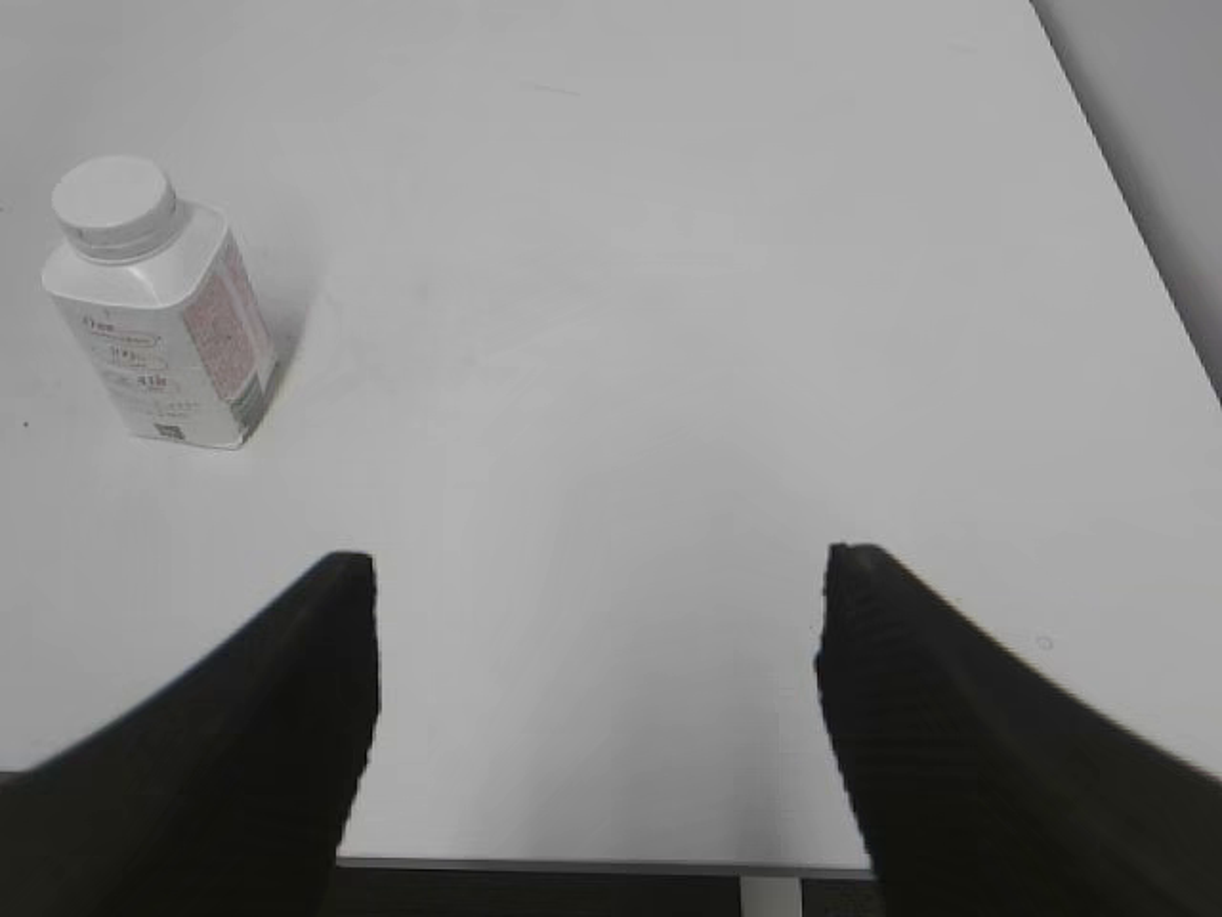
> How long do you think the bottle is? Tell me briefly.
Roughly 127 millimeters at its longest.
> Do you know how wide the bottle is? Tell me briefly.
It measures about 71 millimeters.
